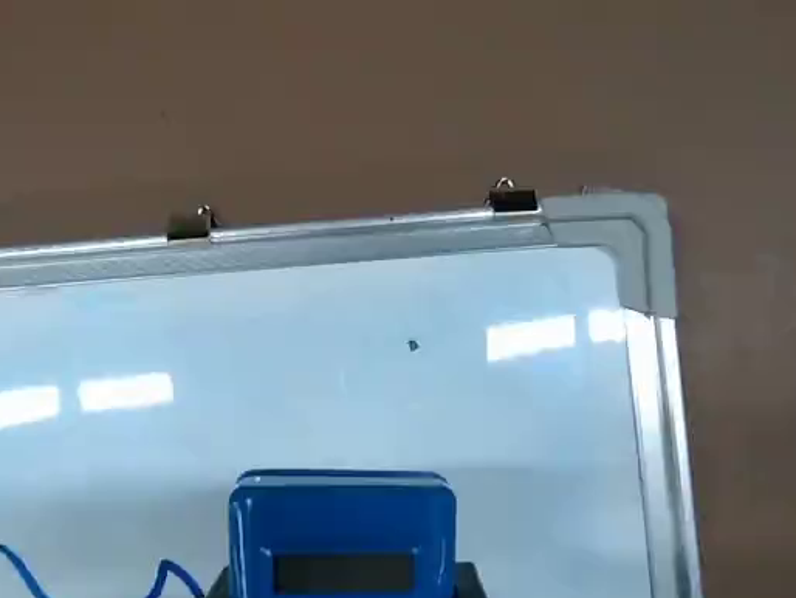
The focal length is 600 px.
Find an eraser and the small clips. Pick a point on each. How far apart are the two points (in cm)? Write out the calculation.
Eraser: pixel (341, 595), depth ≈ 12.9 cm
Small clips: pixel (508, 195), depth ≈ 21.6 cm
Gap across the image ≈ 12.5 cm
Depth gap = 21.6 − 12.9 = 8.7 cm
Total distance = √(gap across the image² + depth gap²) = √(12.5² + 8.7²) = 15.2 cm
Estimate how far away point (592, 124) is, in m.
0.23
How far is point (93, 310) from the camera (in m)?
0.22
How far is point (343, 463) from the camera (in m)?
0.22
